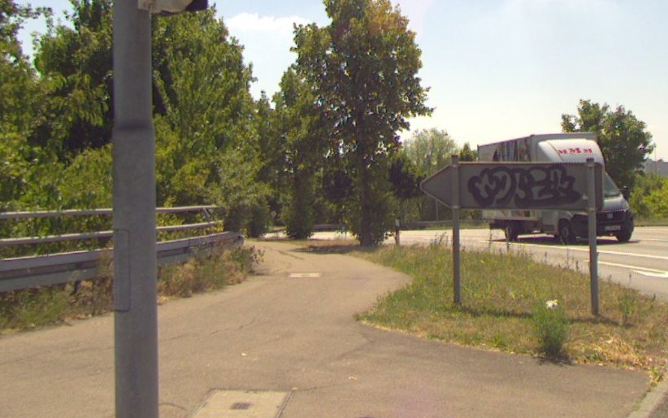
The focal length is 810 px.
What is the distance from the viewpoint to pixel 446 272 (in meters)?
10.3

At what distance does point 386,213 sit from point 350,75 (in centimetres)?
536

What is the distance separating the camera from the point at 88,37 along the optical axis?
61.3ft

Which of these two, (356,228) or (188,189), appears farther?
(356,228)

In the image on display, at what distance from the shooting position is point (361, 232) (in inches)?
995

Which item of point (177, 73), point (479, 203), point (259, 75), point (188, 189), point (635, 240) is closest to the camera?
point (479, 203)

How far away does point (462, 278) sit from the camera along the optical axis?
990 centimetres

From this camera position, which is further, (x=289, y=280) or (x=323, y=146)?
(x=323, y=146)

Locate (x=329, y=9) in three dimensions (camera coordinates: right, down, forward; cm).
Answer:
(-14, -609, 2516)

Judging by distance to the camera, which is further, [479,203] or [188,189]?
[188,189]

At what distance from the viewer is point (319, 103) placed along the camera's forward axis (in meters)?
24.1

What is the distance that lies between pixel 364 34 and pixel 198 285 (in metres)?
14.5

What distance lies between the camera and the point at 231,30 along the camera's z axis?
950 inches

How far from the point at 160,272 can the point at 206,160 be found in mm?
5820

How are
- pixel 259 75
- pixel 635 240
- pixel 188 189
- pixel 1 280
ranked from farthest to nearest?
pixel 259 75, pixel 635 240, pixel 188 189, pixel 1 280

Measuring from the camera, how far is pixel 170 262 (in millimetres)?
10267

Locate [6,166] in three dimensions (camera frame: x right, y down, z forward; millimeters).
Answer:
(-3347, -428, 8305)

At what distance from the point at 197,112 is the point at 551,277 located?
30.0 feet

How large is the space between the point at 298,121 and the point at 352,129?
6.13 ft

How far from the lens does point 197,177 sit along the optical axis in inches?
596

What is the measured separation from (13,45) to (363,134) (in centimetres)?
1008

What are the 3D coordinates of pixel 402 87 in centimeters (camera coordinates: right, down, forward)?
(210, -359, 2454)

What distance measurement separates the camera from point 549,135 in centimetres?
2524
